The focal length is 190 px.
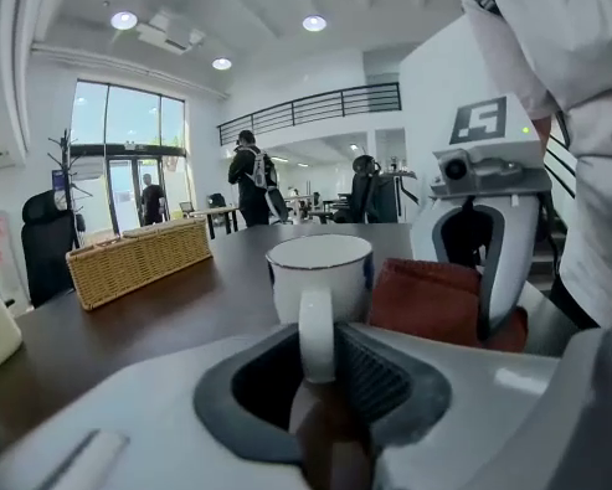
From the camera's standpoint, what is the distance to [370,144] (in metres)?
4.150

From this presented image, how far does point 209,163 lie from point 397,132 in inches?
225.56

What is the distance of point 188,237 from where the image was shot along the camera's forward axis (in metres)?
0.391

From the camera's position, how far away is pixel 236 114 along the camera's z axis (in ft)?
17.035

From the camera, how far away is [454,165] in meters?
0.118

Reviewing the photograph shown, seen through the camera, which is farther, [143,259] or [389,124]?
[389,124]

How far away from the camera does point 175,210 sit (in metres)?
5.023

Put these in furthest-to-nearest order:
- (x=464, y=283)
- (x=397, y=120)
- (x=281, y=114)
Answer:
(x=281, y=114) → (x=397, y=120) → (x=464, y=283)

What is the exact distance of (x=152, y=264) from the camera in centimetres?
31.3

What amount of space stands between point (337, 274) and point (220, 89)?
760.8 cm

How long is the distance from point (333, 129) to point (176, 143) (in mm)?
4732

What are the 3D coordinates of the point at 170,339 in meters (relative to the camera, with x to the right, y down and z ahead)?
(-0.151, 0.107, 0.173)

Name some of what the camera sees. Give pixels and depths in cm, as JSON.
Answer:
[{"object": "mug", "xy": [318, 271], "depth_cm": 10.6}, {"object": "cloth", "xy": [425, 297], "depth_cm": 7.3}]

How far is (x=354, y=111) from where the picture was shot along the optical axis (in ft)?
13.029

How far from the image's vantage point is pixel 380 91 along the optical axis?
11.368ft

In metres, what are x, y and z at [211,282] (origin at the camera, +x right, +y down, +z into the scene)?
(-0.167, 0.067, 0.312)

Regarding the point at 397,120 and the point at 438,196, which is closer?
the point at 438,196

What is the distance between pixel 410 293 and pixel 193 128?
22.814ft
